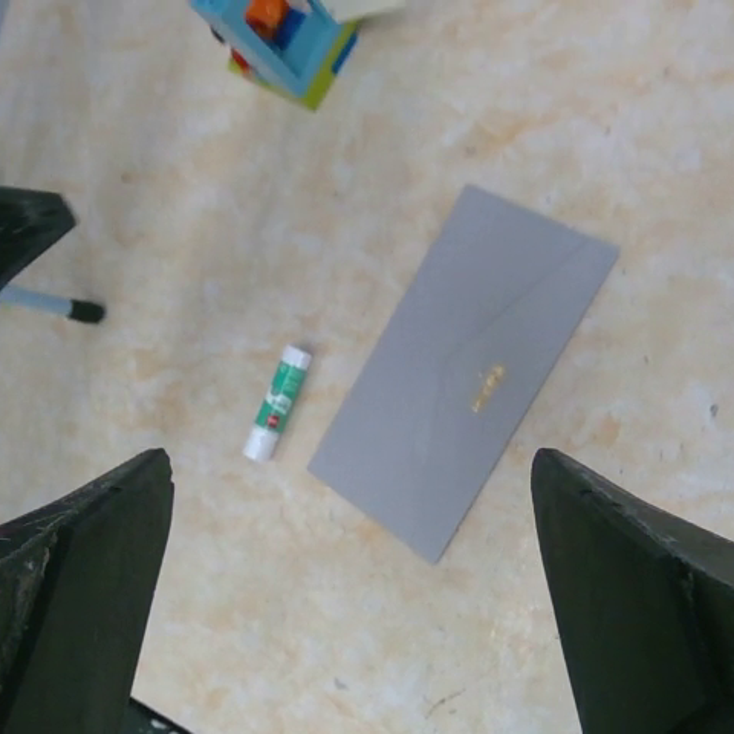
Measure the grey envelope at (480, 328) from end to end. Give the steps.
Real size ~ 22.0 cm
Opposite edges: (372, 517), (544, 217)
Apparent size = sqrt((544 - 372)**2 + (517 - 217)**2) = 346 px
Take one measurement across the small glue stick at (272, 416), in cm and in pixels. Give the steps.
Real size ~ 8.4 cm
Opposite edges: (254, 460), (301, 349)
Apparent size = sqrt((301 - 254)**2 + (460 - 349)**2) = 121 px
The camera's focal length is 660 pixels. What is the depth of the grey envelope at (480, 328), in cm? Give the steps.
Distance = focal length * real size / apparent size = 660 * 22.0 / 346 = 42.0 cm
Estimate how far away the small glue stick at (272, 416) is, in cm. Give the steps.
Distance = focal length * real size / apparent size = 660 * 8.4 / 121 = 45.8 cm
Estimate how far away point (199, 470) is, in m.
0.495
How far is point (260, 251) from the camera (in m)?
0.502
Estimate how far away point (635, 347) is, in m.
0.381
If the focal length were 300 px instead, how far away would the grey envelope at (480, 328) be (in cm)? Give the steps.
Distance = focal length * real size / apparent size = 300 * 22.0 / 346 = 19.1 cm
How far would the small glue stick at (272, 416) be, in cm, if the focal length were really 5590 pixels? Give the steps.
Distance = focal length * real size / apparent size = 5590 * 8.4 / 121 = 388.1 cm
